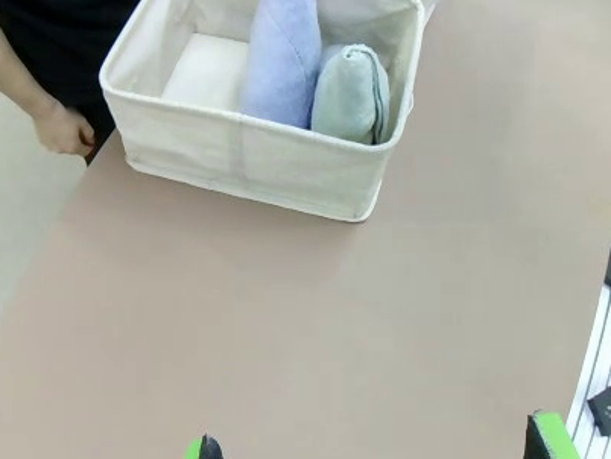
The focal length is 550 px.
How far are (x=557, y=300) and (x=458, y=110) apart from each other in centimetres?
26.2

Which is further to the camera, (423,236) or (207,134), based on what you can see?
(423,236)

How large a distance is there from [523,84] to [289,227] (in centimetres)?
38.7

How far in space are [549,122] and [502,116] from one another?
0.230ft

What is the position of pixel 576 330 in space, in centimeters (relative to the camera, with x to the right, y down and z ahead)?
(30.6, 10.9, 56.2)

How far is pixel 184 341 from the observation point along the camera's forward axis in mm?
525

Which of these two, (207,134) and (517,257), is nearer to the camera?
(207,134)

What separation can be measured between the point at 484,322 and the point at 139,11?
48.4cm

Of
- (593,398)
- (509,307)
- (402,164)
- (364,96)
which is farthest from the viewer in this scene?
(593,398)

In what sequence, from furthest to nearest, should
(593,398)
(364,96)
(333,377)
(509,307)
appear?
1. (593,398)
2. (509,307)
3. (333,377)
4. (364,96)

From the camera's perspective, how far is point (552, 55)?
72.6 centimetres

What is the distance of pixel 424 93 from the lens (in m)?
0.67

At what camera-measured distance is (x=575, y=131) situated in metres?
0.67

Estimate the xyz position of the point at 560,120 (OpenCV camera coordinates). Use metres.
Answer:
(0.339, -0.152, 0.678)

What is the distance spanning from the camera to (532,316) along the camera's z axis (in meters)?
0.56

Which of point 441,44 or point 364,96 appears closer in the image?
point 364,96

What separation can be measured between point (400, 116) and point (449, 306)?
0.686 feet

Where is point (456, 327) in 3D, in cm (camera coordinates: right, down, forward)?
(15.8, 10.1, 55.3)

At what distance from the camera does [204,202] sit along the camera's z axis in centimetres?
58.5

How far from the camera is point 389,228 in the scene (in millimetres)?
591

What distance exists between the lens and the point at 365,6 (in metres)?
0.58

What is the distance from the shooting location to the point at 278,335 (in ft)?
1.76

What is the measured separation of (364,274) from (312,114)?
0.562 ft
